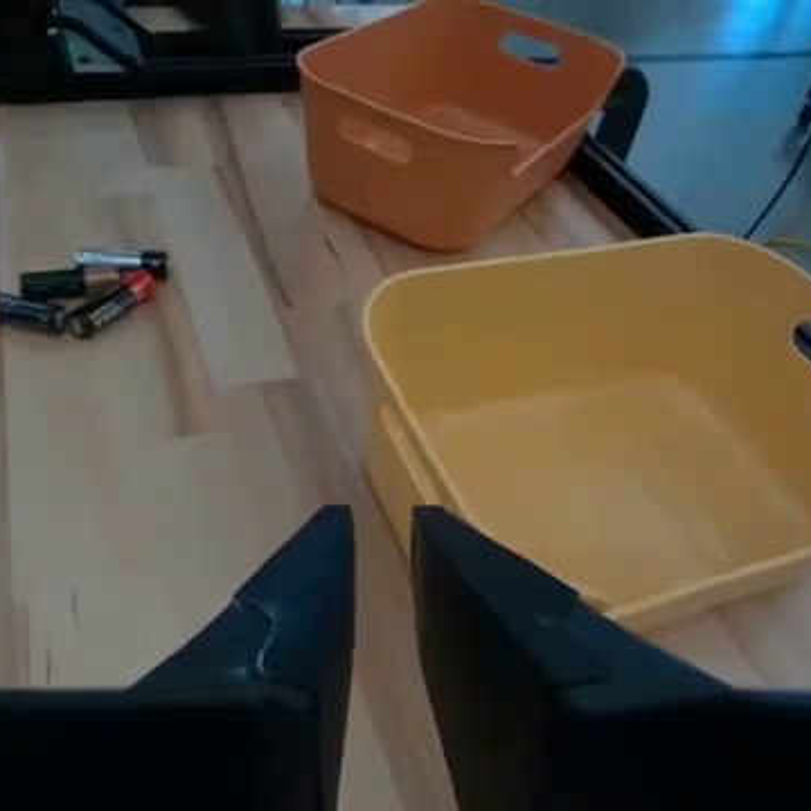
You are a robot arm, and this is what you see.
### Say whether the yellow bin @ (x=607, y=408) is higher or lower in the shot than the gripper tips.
higher

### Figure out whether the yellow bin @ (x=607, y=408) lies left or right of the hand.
right

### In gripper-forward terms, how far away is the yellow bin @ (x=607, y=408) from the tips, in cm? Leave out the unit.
23.5

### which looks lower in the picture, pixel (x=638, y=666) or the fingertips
pixel (x=638, y=666)

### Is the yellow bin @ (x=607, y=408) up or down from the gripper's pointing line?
down

